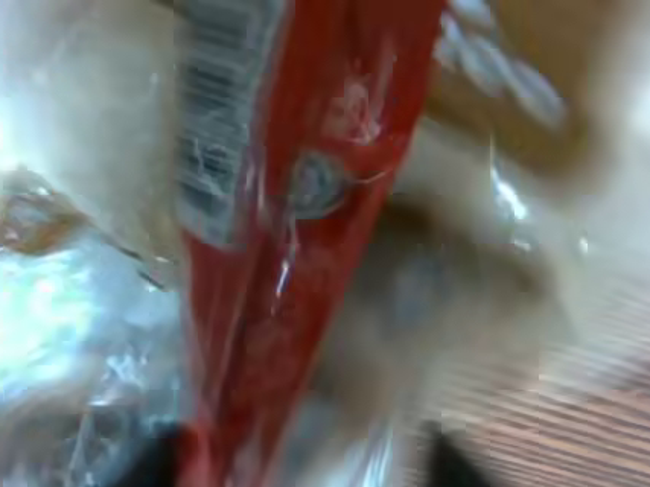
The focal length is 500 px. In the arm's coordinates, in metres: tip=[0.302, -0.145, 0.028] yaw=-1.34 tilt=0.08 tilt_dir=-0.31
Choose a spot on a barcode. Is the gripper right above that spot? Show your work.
Barcode: pixel (215, 124)
Going straight down, the gripper lands at: (288, 350)
Offset right in the image ≈ -0.015 m
Offset up in the image ≈ 0.057 m
Image right, in the arm's axes = (cos(yaw), sin(yaw)) = (cos(-1.34), sin(-1.34)) = (0.229, -0.973)
Image up, in the arm's axes = (-sin(yaw), cos(yaw)) = (0.973, 0.229)
Move = offset right · image right + offset up · image up = -0.015 · (0.229, -0.973) + 0.057 · (0.973, 0.229) = (0.052, 0.028) m
Target = tip + move = (0.302, -0.145) + (0.052, 0.028) = (0.354, -0.117) m
Distance to move = √(0.052² + 0.028²) = 0.059 m
Lined up (within 0.02 m)? 0.059 ≥ 0.02, so no
